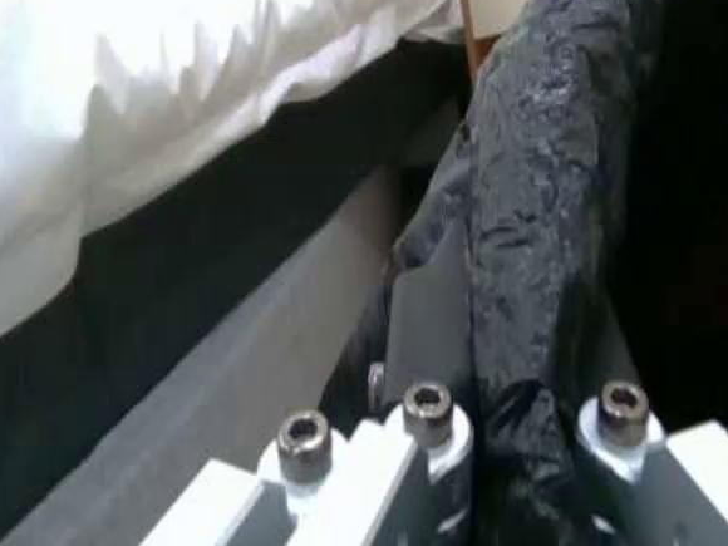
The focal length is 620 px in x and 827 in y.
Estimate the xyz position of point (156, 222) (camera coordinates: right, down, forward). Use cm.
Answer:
(-16.1, -3.0, 50.1)

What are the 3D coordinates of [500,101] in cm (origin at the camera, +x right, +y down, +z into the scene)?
(2.7, -2.5, 11.7)

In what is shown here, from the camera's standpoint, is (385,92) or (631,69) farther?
(385,92)

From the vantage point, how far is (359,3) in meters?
0.689

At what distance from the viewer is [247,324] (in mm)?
587

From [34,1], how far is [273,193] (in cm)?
29.2

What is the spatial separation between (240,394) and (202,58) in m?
0.219

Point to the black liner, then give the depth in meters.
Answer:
(716, 118), 0.170 meters

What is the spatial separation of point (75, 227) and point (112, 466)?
0.130 metres

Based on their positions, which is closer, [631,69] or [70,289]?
[631,69]

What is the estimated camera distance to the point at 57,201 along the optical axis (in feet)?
1.244

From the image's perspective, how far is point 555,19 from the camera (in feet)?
0.390

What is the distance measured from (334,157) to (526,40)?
0.628 metres

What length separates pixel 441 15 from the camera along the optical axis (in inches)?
36.55

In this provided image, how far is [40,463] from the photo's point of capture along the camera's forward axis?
423 mm

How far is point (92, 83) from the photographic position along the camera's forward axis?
15.25 inches

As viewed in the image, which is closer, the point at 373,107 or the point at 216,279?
the point at 216,279

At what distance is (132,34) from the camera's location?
41.9cm
